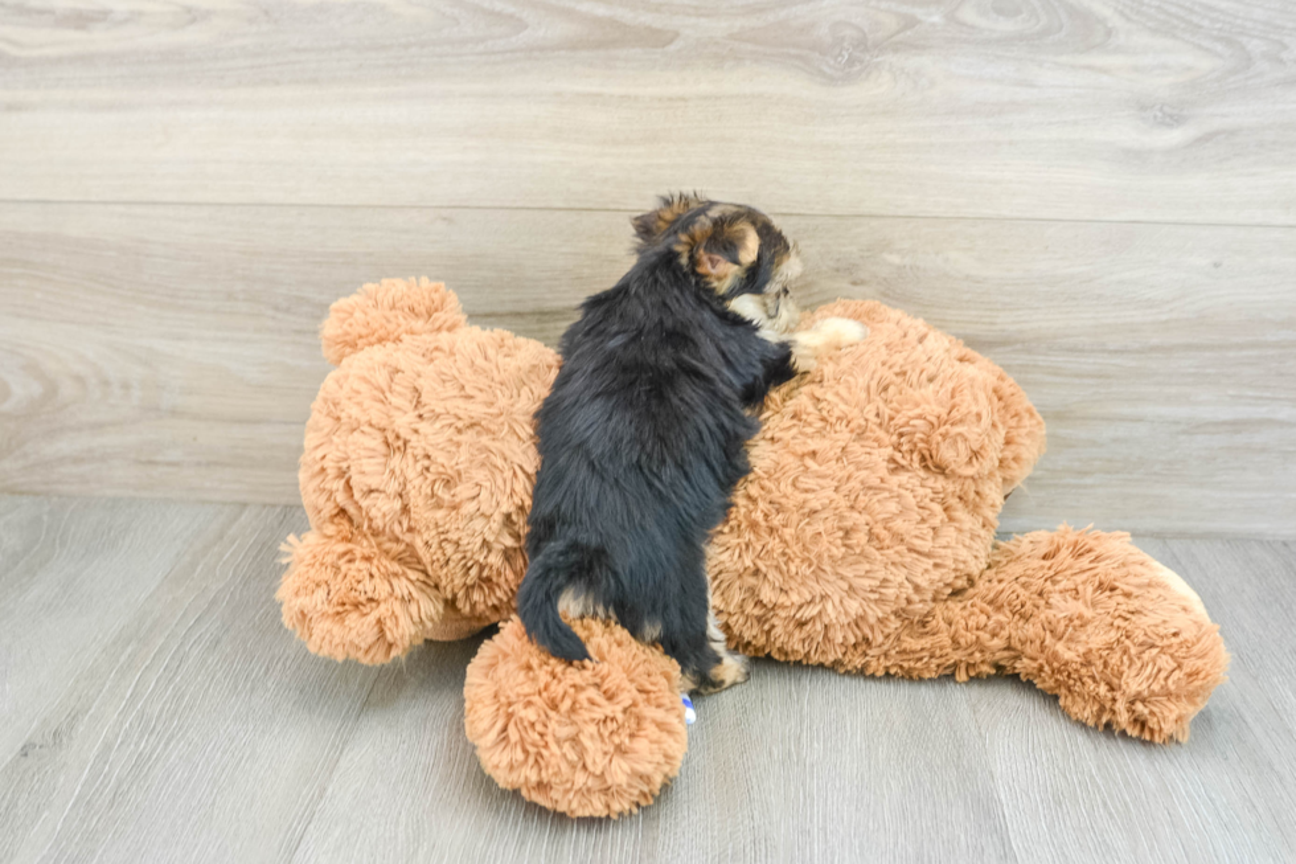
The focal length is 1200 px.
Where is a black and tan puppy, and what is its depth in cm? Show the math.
Position in the image: (660, 430)
Opposite edges: (585, 656), (731, 204)
Size in pixels = √((731 − 585)² + (656 − 204)²) = 475 px
Real size ≈ 22.9 cm
Distance from the camera = focal length × real size / size in pixels = 1200 × 22.9 / 475 = 57.9 cm
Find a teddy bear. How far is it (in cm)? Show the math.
Position in the image: (780, 551)
Opposite edges: (304, 504), (1197, 597)
Size in pixels = √((1197 − 304)² + (597 − 504)²) = 898 px
Real size ≈ 45.3 cm
Distance from the camera = focal length × real size / size in pixels = 1200 × 45.3 / 898 = 60.5 cm
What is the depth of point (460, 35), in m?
0.680
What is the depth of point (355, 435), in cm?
60.5
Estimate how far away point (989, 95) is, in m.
0.671
